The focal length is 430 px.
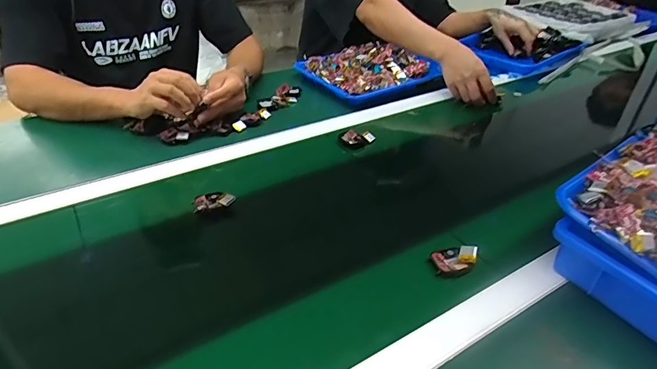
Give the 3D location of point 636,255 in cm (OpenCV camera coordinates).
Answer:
(29.2, 6.7, 40.5)

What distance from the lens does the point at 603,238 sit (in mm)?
424

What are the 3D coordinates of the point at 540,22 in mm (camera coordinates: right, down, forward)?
(659, -504, 1323)

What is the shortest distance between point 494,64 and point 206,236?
0.857m

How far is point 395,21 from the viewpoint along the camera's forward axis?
36.79 inches

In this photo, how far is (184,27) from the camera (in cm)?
97.8

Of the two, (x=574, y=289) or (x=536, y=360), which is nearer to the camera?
(x=536, y=360)

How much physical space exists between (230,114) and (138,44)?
0.323 meters

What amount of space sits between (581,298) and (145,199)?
717 millimetres

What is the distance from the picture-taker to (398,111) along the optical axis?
921 mm

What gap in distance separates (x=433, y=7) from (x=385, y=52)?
49.8cm

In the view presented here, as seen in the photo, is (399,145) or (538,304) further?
(399,145)

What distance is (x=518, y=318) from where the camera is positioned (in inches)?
17.29

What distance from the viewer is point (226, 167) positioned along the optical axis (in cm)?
79.4

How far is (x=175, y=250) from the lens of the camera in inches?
43.91

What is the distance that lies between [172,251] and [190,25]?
564 mm

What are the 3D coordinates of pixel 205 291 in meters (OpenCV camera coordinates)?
(-0.330, 0.288, 1.143)

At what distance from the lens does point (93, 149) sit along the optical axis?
2.353ft

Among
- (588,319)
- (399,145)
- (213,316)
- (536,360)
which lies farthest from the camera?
(399,145)

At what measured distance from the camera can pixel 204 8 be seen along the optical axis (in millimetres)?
987

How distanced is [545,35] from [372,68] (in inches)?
21.97

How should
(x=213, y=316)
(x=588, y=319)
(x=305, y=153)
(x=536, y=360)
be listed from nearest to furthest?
(x=536, y=360) < (x=588, y=319) < (x=305, y=153) < (x=213, y=316)

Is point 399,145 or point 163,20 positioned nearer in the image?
point 163,20
